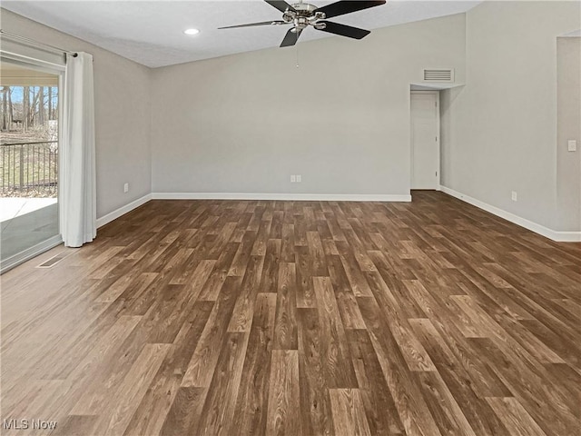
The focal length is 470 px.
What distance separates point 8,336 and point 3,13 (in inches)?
111

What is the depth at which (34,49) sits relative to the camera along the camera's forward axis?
4484 millimetres

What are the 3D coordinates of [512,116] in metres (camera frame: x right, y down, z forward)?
(3.03, -1.38, 6.39)

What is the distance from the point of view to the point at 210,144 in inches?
337

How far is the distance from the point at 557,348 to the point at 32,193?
484 centimetres

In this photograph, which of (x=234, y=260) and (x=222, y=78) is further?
(x=222, y=78)

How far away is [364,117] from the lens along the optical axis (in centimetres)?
834

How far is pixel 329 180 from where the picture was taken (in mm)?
8508

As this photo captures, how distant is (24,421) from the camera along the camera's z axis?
2.02 m

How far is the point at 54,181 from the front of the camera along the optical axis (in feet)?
17.2

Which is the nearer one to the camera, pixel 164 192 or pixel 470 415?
pixel 470 415

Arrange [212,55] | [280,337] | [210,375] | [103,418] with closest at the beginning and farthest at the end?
[103,418] < [210,375] < [280,337] < [212,55]

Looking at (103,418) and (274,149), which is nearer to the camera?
(103,418)

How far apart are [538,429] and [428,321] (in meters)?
1.21

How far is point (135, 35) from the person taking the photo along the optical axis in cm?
573

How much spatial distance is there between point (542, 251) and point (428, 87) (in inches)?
186

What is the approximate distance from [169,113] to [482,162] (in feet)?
18.0

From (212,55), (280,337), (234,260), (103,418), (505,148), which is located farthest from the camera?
(212,55)

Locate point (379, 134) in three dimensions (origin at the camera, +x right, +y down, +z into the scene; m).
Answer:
(1.60, -1.48, 8.36)

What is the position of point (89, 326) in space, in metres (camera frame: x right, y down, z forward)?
(-1.30, 0.70, 3.04)

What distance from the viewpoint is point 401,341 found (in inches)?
112

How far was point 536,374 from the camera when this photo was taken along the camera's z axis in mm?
2428

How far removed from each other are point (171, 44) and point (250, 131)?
2317 mm
